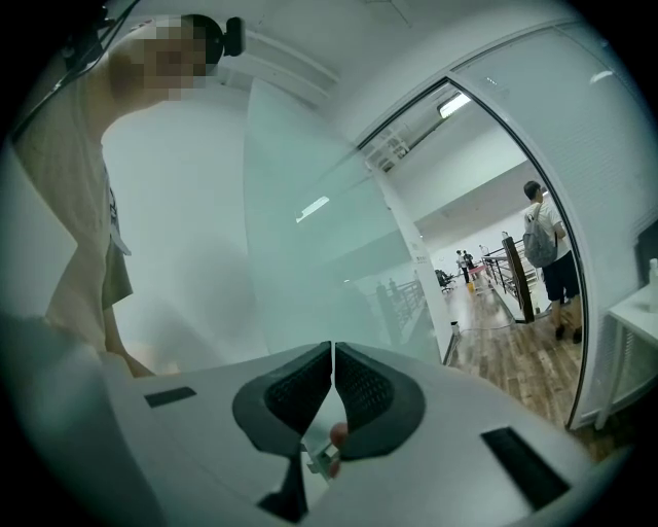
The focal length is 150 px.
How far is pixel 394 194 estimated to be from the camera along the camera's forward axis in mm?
2434

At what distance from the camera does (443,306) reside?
2.097 meters

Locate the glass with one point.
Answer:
(309,258)

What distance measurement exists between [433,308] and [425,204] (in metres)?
1.676

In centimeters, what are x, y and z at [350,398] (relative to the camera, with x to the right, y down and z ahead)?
(1.1, 8.5, 8.0)

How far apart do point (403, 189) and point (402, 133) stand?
969 mm

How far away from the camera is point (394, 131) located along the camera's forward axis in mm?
1672

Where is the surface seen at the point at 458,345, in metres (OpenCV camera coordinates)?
(1.948, 1.265, 1.857)

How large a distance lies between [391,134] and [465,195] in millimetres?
1440

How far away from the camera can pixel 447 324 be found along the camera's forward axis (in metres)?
1.997

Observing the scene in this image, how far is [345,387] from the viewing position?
8.5cm

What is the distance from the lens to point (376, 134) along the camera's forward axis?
93.4 centimetres

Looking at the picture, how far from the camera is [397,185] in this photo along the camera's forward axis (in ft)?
8.445

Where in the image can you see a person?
(550, 258)

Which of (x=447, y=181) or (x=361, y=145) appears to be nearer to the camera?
(x=361, y=145)

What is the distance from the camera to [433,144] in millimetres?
1965

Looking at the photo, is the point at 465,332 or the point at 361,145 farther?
the point at 465,332

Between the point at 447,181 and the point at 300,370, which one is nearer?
the point at 300,370

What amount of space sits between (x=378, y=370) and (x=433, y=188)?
2929 mm
